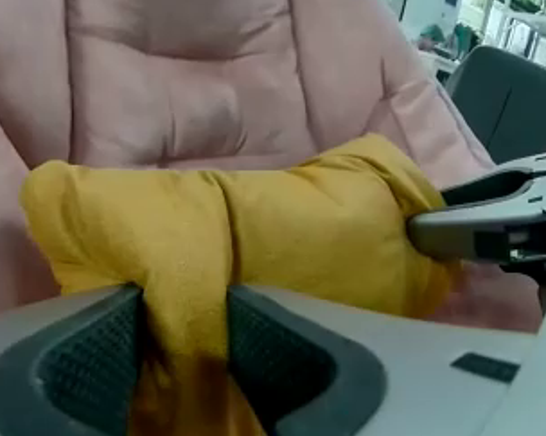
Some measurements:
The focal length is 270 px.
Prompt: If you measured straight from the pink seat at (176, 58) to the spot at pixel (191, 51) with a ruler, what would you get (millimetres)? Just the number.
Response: 22

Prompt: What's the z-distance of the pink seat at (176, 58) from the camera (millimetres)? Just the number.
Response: 302

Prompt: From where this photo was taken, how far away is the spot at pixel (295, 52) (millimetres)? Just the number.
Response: 394

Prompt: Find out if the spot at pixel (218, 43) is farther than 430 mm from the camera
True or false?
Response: false

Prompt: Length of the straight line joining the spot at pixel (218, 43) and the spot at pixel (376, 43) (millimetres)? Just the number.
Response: 236

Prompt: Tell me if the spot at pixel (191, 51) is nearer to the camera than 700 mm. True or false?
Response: true

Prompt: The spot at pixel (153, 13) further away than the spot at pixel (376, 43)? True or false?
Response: false

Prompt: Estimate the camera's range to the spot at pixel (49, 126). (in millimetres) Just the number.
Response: 184

